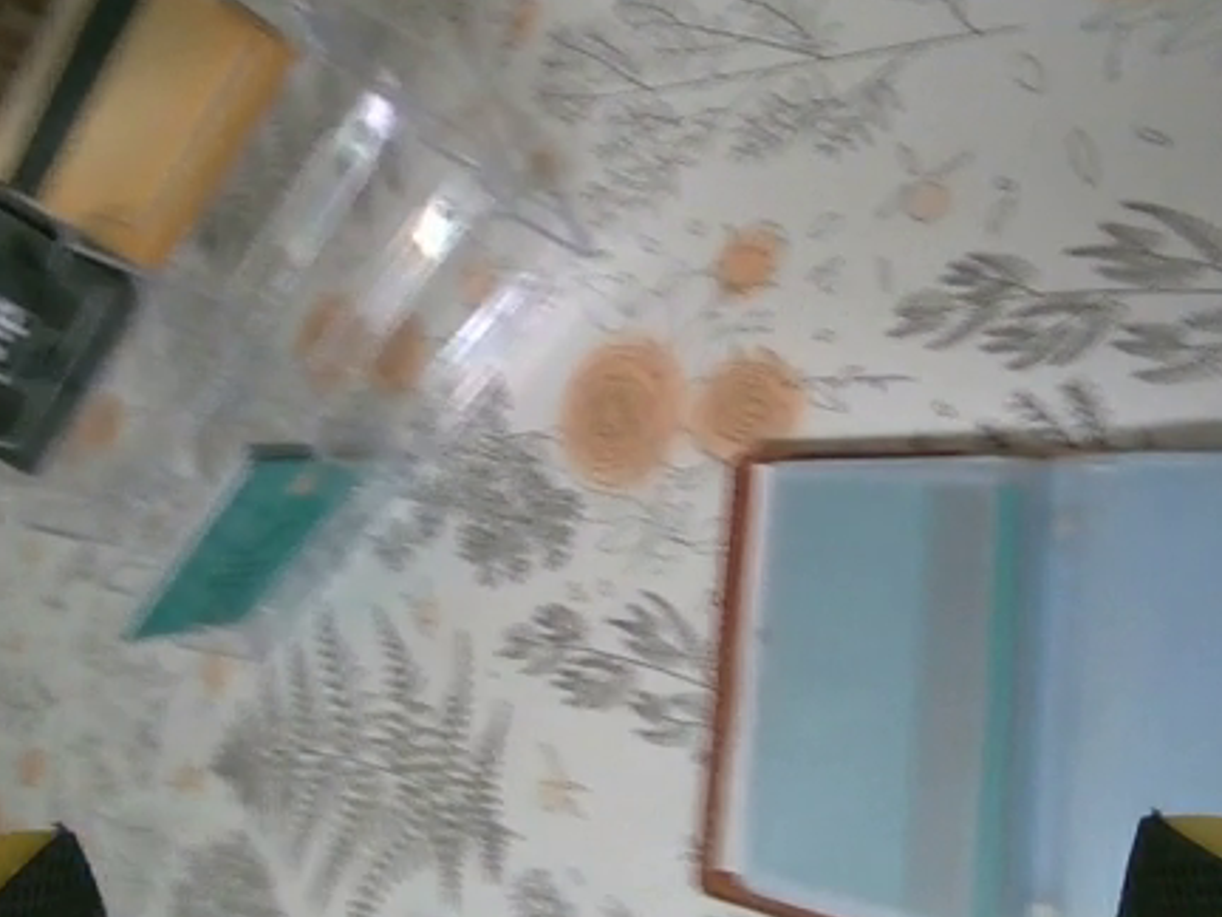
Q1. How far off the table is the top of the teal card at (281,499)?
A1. Its top is 0.044 m up.

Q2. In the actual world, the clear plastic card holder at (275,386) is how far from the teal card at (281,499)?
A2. ~0.085 m

